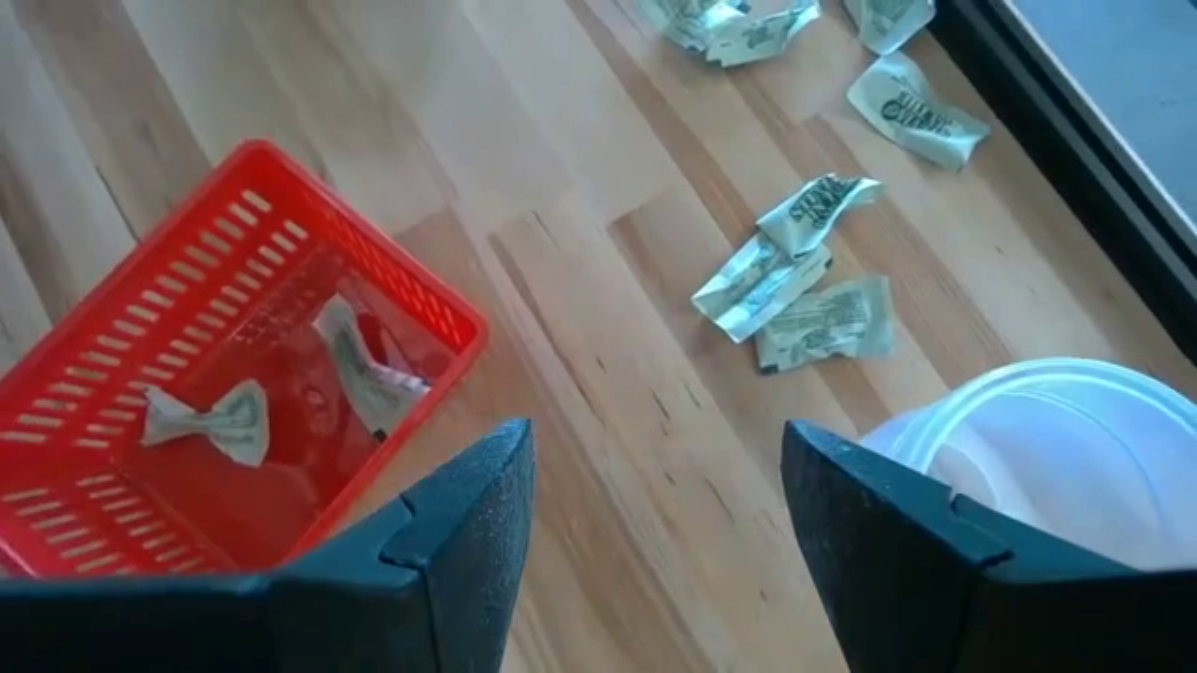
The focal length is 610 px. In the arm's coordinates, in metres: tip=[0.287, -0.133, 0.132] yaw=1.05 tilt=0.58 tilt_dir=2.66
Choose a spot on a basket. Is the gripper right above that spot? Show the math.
Basket: at (189, 326)
Where the gripper would land: (644, 460)
Error right in the picture ≈ -0.178 m
Error up in the picture ≈ 0.050 m
Picture right, in the arm's axes = (cos(yaw), sin(yaw)) = (cos(1.05), sin(1.05)) = (0.498, 0.867)
Picture up, in the arm's axes = (-sin(yaw), cos(yaw)) = (-0.867, 0.498)
Move = error right * picture right + error up * picture up = -0.178 * (0.498, 0.867) + 0.050 * (-0.867, 0.498) = (-0.132, -0.129) m
Target = tip + move = (0.287, -0.133) + (-0.132, -0.129) = (0.155, -0.262) m
Length of the move = sqrt((-0.132)^2 + (-0.129)^2) = 0.185 m
Lined up (within 0.02 m)? 0.185 >= 0.02, so no
